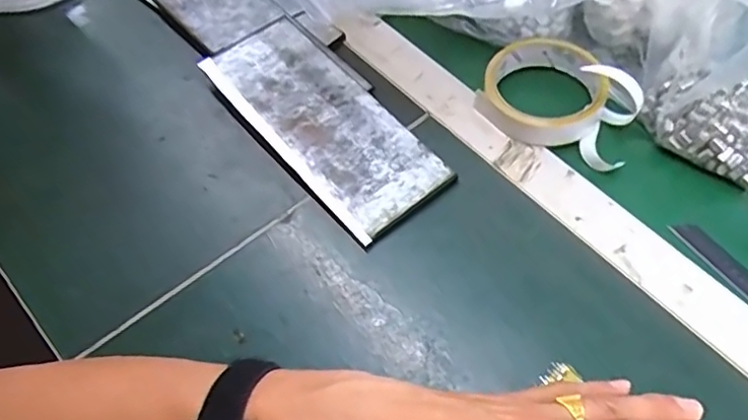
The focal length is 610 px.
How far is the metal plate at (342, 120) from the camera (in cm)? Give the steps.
Opposite edges: (245, 37), (410, 210)
True size ≈ 17.6 cm
Size in pixels = √((410 - 245)² + (210 - 37)²) = 239 px
Depth = focal length · true size / size in pixels = 610 · 17.6 / 239 = 44.9 cm
